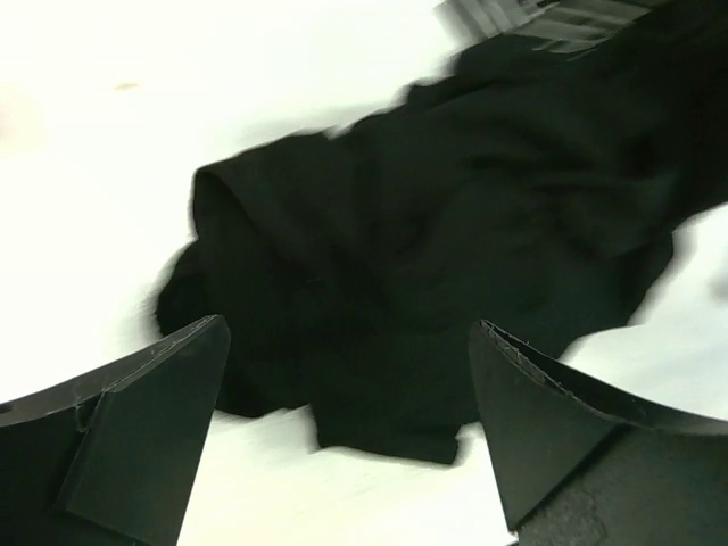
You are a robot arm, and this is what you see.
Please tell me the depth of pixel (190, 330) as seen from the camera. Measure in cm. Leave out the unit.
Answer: 12.8
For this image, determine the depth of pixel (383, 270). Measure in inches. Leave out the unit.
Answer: 8.7
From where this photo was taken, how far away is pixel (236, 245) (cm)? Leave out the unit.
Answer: 20.7
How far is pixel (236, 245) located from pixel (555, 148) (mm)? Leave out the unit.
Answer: 199
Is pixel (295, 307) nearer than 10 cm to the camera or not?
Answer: no
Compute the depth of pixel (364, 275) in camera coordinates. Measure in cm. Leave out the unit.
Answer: 21.8
